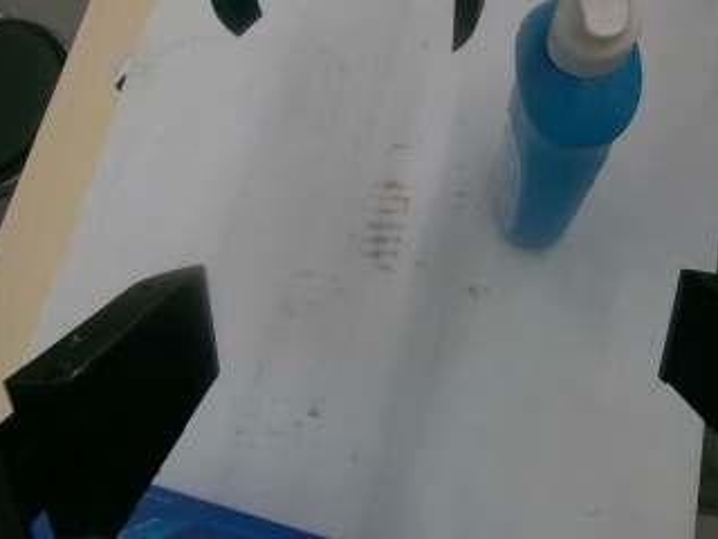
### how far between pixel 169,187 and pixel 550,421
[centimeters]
Roughly 35.2cm in a straight line.

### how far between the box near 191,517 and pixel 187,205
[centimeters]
Roughly 23.6cm in a straight line.

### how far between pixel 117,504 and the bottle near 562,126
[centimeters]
Roughly 20.3cm in a straight line.

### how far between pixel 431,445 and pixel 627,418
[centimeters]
Roughly 13.2cm in a straight line.

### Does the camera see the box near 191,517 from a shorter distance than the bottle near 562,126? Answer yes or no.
No.

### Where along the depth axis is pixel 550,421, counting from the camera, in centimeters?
About 32.1cm from the camera.

